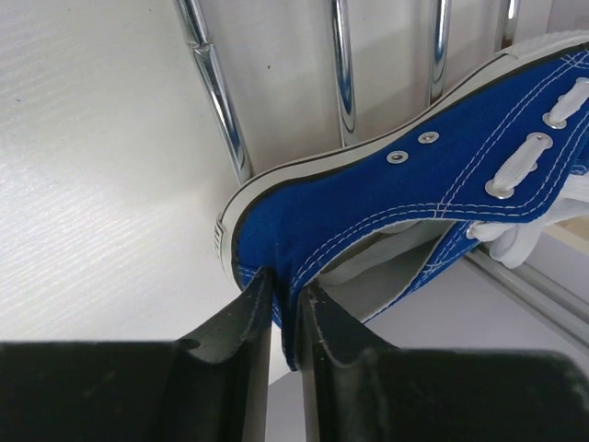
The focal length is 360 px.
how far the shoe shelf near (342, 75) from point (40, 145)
14.2 centimeters
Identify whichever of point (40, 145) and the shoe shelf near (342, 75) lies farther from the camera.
the shoe shelf near (342, 75)
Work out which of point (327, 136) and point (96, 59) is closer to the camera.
point (96, 59)
